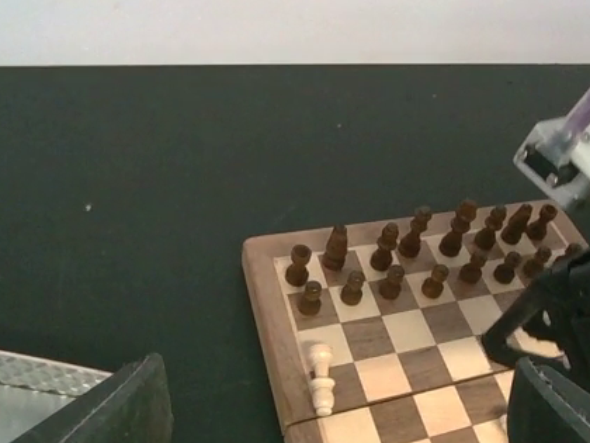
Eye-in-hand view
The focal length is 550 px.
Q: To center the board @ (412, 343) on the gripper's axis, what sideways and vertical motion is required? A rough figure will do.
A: It's 5 cm right and 18 cm down.
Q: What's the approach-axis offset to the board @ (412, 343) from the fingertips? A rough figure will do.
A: Around 23 cm forward.
